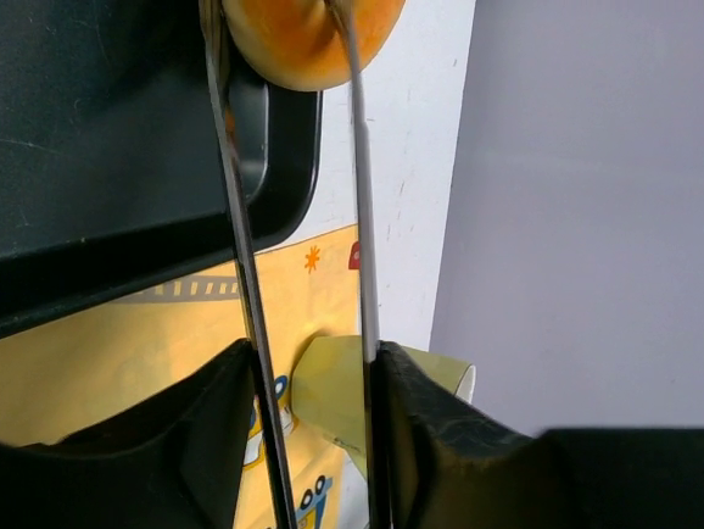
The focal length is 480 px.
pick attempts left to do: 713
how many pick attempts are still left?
713 pick attempts

Estimate the distance from the fingertips to the bagel @ (308, 42). Answer in millimetres. Reply in plain English.
Estimated at 122 mm.

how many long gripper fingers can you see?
there are two gripper fingers.

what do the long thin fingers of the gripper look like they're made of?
shiny metal

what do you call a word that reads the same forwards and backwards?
a palindrome

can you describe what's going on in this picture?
a gripper is reaching over a white surface, with a round, golden-brown bagel-like thing near its tips. there's a black tray and a yellow-orange sheet with cartoon vehicles on it, and a pale yellow cup lies on its side. a plain greyish wall or surface fills the right side.

